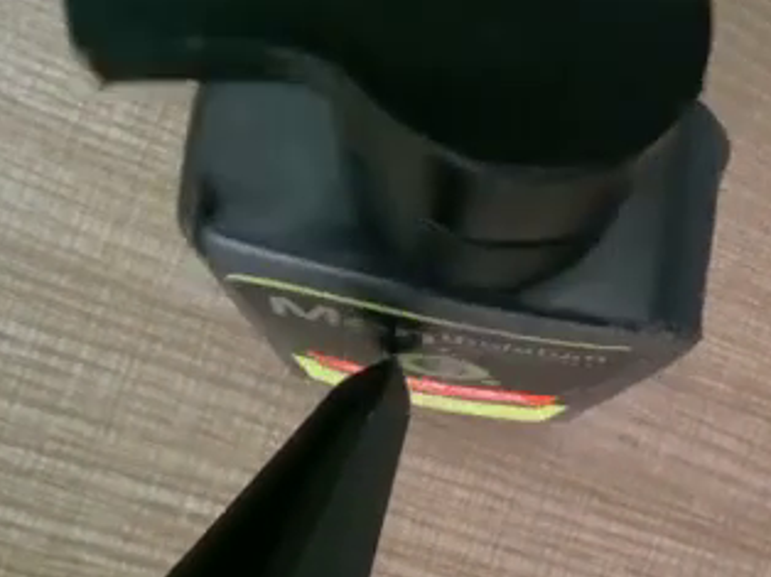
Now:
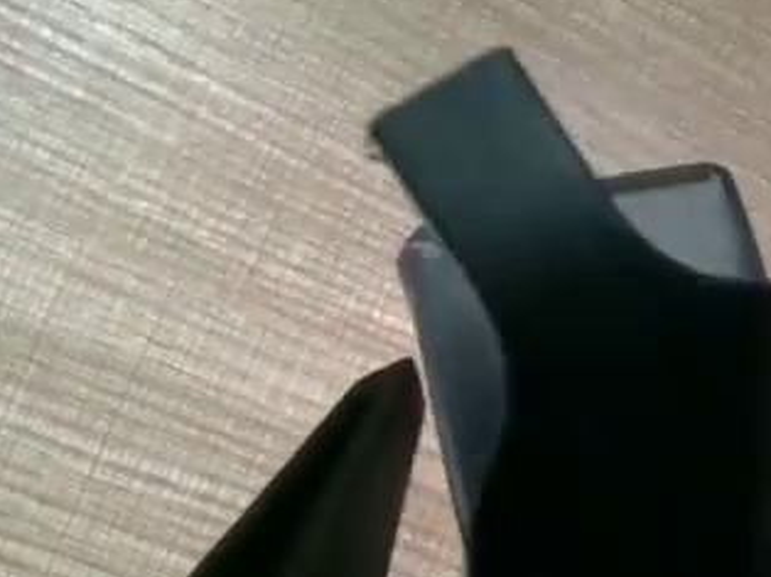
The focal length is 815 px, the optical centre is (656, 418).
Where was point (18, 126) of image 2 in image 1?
out of view
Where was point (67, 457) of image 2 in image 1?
out of view
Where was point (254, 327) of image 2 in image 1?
[82, 184]
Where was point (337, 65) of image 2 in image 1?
out of view
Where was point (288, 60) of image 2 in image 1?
out of view
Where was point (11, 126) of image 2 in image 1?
out of view
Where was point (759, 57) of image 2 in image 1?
out of view
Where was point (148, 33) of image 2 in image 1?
out of view
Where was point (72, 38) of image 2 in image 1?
out of view
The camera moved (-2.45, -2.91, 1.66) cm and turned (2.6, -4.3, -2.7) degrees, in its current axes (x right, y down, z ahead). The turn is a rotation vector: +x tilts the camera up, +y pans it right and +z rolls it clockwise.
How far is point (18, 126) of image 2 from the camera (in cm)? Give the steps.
Match in image 1: out of view, so can't triangulate
Depth ≈ 16.1 cm
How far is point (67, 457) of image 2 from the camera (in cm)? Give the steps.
Match in image 1: out of view, so can't triangulate
Depth ≈ 16.3 cm
